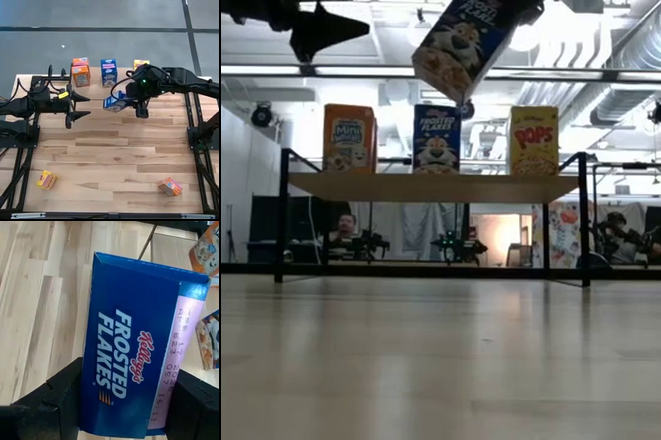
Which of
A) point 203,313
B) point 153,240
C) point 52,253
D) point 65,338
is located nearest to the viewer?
point 203,313

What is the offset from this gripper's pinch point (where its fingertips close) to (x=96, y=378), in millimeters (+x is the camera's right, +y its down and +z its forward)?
(-10, 0, -33)

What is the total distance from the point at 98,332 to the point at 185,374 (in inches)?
1.60

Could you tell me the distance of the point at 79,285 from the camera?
461 mm

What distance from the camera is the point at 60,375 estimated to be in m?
0.080

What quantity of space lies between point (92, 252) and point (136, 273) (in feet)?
1.540

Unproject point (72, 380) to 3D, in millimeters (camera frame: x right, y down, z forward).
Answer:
(-15, 19, 77)

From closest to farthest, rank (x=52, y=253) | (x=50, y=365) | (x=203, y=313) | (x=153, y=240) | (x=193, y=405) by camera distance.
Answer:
(x=193, y=405)
(x=203, y=313)
(x=153, y=240)
(x=50, y=365)
(x=52, y=253)

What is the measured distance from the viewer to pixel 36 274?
44.9 centimetres

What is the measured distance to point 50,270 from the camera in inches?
18.07

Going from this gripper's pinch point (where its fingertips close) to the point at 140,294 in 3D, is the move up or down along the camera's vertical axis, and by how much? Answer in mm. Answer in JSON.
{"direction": "up", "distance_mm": 31}

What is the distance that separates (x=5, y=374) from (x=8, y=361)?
2.5 centimetres

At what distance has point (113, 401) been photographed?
0.254 feet

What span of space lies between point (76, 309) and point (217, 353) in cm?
28.8

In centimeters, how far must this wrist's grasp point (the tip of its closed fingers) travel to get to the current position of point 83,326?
32.7

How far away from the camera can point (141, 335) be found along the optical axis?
0.071 m

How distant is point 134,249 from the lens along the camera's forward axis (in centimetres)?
52.7

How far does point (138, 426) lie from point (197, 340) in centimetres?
25.0

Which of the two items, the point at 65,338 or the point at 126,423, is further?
the point at 65,338

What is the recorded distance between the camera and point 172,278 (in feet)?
0.221

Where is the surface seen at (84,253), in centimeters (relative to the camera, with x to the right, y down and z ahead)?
(-6.3, -19.4, 49.3)

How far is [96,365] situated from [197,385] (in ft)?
0.124

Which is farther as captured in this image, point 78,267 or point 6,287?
point 78,267

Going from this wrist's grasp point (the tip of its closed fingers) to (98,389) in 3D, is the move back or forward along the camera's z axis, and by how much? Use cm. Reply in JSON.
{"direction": "back", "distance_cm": 3.2}

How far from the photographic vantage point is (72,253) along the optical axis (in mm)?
486

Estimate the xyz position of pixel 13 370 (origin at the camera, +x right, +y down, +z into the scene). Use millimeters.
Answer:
(-187, 77, 371)

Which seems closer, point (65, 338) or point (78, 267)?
point (65, 338)
